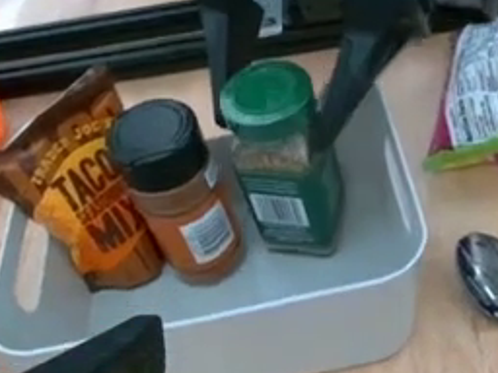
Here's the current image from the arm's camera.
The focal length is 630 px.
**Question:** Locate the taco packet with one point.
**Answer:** (82, 179)

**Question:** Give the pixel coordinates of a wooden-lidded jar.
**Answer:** I can't spot any wooden-lidded jar.

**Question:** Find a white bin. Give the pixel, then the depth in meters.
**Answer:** (277, 342), 0.28 m

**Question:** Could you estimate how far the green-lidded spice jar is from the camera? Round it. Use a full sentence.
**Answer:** The green-lidded spice jar lies at roughly 0.30 m from the camera.

